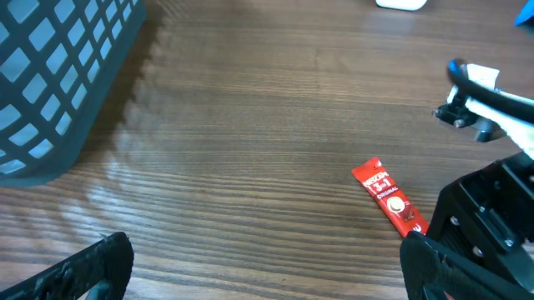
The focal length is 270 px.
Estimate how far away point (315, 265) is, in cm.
24.2
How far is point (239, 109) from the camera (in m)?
0.33
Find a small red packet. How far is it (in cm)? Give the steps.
Pixel: (401, 212)
Edges: (380, 208), (402, 191)
Size in the image = sqrt((402 - 380)^2 + (208 - 191)^2) = 28 px
Actual size: about 2.9 cm
Depth = focal length * actual size / size in the image = 270 * 2.9 / 28 = 28.0 cm
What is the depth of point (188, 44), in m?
0.39
